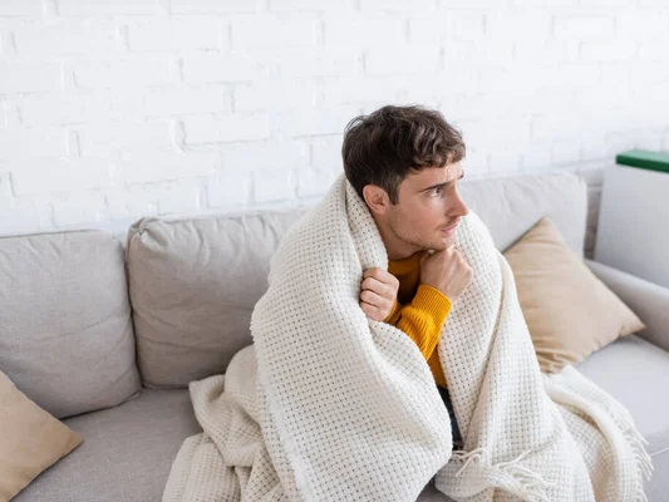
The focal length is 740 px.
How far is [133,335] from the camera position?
1817 millimetres

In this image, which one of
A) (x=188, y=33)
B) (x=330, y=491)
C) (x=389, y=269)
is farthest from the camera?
(x=188, y=33)

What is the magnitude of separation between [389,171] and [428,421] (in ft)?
1.55

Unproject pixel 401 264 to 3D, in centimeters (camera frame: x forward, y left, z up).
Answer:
(157, -14, -3)

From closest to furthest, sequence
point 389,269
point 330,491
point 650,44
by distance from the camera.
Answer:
point 330,491
point 389,269
point 650,44

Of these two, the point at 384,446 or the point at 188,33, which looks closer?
the point at 384,446

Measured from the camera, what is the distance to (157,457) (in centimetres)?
156

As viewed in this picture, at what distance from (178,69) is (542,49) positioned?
1212 mm

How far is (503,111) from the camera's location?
2.42 metres

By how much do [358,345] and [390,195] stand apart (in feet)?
0.97

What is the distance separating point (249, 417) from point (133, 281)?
1.52 ft

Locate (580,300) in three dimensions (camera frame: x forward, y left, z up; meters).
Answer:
(2.02, -0.67, -0.14)

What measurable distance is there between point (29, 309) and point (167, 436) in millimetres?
411

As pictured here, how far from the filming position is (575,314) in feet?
6.50

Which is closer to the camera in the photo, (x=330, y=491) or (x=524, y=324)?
(x=330, y=491)

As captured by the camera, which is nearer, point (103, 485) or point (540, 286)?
point (103, 485)

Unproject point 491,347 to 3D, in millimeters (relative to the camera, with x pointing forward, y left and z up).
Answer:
(1547, -328, -201)

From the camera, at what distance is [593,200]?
2696 millimetres

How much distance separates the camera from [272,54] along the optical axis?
2.02 meters

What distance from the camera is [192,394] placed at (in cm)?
175

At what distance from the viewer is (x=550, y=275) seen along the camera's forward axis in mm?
2041

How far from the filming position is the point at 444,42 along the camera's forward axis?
7.41ft

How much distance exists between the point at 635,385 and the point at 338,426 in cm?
89
